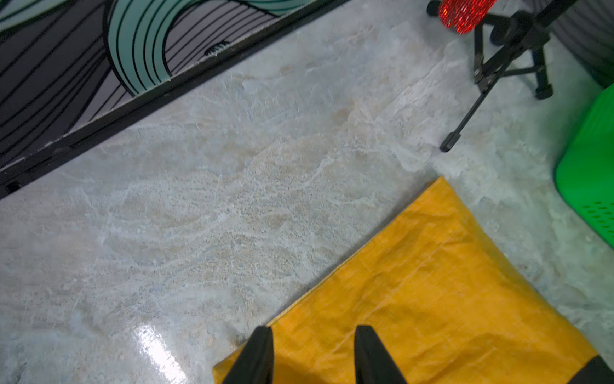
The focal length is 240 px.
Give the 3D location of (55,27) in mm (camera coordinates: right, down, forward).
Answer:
(-195, -120, 195)

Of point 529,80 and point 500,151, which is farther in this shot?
point 529,80

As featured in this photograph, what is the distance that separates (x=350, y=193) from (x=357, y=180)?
16mm

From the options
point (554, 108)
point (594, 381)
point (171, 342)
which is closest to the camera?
point (171, 342)

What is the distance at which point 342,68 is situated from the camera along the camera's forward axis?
11.15 inches

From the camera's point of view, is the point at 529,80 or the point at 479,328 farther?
the point at 529,80

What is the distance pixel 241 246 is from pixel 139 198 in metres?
0.101

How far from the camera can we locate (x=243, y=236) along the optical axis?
0.225 meters

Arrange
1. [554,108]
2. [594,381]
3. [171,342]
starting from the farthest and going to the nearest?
[554,108] > [594,381] > [171,342]

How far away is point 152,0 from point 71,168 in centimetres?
16.2

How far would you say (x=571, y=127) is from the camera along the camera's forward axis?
0.312 m

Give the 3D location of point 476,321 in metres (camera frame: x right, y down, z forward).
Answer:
(0.162, 0.115, 0.216)

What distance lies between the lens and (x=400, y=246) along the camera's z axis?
0.751 ft

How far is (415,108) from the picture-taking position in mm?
282

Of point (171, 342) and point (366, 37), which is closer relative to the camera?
point (171, 342)

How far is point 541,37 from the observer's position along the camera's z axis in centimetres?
21.7

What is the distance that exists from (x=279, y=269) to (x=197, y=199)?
0.325ft

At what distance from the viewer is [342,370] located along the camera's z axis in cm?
19.7

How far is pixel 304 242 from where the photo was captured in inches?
9.07

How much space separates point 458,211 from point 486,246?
4.2cm

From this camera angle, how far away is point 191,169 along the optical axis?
236 mm

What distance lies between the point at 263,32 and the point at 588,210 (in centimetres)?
41.9

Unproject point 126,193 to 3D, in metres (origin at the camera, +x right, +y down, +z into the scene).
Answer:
(-0.164, 0.002, 0.222)
